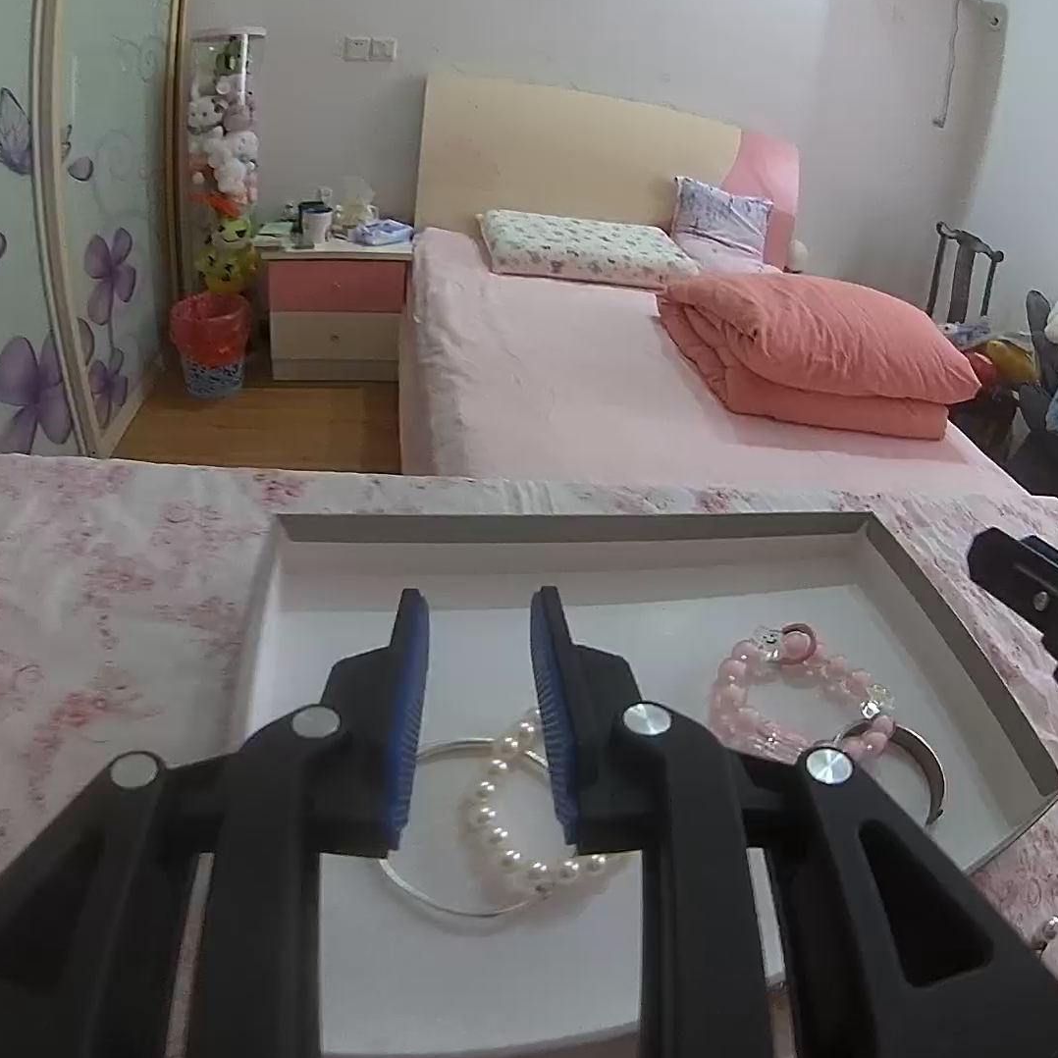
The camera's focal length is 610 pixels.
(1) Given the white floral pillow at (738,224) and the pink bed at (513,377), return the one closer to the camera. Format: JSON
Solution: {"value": "pink bed"}
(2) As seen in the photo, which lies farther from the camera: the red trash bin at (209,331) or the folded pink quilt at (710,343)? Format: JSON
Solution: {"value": "red trash bin"}
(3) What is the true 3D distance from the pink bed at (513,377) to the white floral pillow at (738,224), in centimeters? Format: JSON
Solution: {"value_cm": 138.5}
